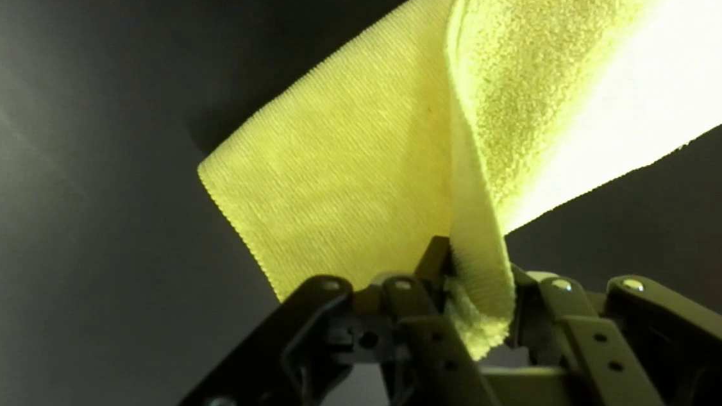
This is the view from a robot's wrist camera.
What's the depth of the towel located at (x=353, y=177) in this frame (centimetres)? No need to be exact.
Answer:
20
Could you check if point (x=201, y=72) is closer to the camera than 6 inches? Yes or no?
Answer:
No
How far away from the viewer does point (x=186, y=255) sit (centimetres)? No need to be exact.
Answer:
27
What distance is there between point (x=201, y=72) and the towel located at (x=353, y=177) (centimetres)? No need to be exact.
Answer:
8
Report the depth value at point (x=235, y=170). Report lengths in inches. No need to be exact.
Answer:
8
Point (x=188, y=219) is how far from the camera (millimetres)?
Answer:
253
